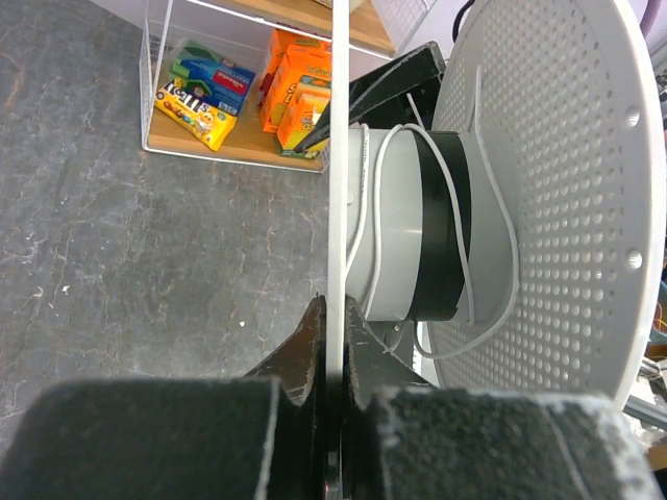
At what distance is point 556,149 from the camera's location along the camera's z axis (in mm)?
109

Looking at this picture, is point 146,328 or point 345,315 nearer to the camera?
point 345,315

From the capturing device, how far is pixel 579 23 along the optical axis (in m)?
0.099

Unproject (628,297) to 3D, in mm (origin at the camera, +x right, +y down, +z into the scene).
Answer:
(59, 10, 83)

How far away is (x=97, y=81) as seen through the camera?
61.9 cm

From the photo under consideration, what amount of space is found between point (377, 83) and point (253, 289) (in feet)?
1.166

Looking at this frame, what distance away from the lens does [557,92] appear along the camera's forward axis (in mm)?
110

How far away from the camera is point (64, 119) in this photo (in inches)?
22.07

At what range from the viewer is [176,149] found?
61.6 centimetres

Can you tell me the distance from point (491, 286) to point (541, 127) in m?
0.053

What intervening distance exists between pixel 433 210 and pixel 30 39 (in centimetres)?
74.2

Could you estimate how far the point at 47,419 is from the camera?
3.2cm

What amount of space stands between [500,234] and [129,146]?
0.599 metres

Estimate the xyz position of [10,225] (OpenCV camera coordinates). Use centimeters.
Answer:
(-37.5, -2.9, 46.1)

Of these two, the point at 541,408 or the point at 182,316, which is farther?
the point at 182,316

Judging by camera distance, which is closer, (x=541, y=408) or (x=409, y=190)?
(x=541, y=408)

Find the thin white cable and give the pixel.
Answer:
[378, 166]

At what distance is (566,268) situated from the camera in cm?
10.4
